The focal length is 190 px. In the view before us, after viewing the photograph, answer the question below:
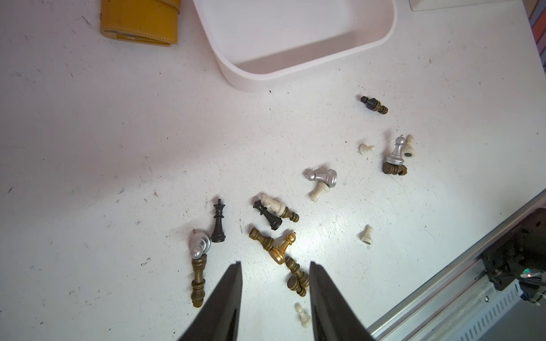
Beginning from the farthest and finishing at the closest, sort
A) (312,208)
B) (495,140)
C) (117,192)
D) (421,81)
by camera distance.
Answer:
(495,140) > (421,81) > (312,208) > (117,192)

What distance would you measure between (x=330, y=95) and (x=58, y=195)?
0.352m

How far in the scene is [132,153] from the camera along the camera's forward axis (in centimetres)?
22.2

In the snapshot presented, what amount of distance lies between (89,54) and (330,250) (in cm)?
37.9

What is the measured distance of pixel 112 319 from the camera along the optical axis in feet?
0.690

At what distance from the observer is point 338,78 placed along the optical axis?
29.4cm

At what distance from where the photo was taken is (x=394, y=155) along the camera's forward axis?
0.962 ft

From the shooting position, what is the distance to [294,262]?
0.253 meters

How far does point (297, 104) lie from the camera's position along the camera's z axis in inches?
10.84

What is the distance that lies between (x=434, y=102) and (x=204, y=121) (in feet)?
1.288

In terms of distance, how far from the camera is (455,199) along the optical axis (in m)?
0.342

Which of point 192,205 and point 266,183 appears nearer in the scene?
point 192,205

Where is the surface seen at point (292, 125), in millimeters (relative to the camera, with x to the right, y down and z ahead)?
(27, -56, 272)

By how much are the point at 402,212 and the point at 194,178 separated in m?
0.323

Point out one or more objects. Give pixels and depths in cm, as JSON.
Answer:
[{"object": "white tabletop", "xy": [118, 147], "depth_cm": 21.9}]

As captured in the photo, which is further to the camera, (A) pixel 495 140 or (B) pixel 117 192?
(A) pixel 495 140

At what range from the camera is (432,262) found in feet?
1.058

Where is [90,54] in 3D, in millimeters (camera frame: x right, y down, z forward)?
(-209, -121, 216)
